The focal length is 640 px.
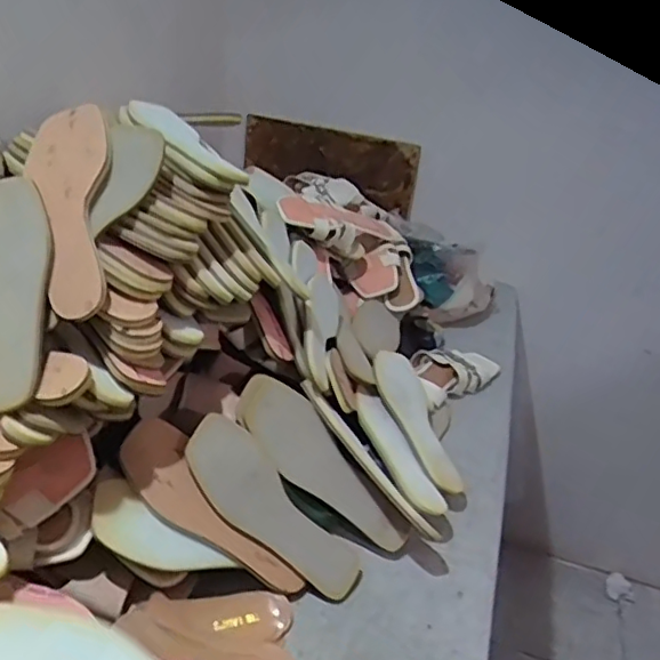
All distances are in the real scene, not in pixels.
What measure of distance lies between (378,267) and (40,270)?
1.870ft

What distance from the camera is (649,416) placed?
1139 mm

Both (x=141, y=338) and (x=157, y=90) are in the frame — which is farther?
(x=157, y=90)

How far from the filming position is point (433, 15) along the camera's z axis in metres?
0.755

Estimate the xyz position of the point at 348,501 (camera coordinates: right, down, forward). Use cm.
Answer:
(2.2, 19.7, 73.6)

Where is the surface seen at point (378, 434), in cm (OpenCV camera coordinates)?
(6.3, 13.6, 83.4)

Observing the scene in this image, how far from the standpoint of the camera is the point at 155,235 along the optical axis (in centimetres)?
63.8

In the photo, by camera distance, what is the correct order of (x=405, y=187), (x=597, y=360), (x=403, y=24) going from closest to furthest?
(x=403, y=24)
(x=597, y=360)
(x=405, y=187)

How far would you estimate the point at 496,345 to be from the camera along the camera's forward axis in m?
1.118

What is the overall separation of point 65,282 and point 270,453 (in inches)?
11.28

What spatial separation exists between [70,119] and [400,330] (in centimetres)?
59.1

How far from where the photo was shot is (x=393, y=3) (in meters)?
0.859

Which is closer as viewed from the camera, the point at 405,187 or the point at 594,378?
the point at 594,378

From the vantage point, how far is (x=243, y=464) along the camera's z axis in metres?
0.696

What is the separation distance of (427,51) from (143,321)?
51.7cm

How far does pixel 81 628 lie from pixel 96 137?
1.498ft

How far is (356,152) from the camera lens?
1.249 m

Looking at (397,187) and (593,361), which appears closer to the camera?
(593,361)

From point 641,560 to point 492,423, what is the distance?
0.922 m

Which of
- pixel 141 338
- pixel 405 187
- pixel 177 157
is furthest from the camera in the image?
pixel 405 187

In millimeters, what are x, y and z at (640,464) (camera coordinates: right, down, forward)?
(611, 265, 1266)

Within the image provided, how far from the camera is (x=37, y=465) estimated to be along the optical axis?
0.606 metres

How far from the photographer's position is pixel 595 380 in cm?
109.4
